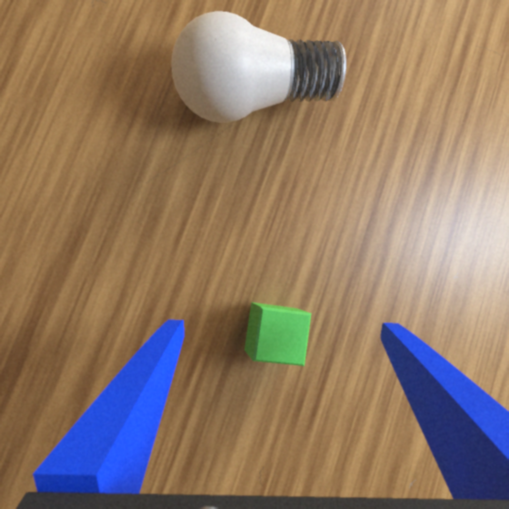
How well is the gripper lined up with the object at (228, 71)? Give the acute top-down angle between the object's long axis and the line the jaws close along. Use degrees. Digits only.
6
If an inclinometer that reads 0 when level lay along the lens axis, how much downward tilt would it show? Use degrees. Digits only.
78
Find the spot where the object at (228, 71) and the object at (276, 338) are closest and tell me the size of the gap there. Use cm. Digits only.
8
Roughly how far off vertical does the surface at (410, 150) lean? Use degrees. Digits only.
90
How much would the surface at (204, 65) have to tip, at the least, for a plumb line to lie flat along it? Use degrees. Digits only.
55
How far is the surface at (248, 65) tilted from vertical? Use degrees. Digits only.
57
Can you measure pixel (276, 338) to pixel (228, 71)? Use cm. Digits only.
11
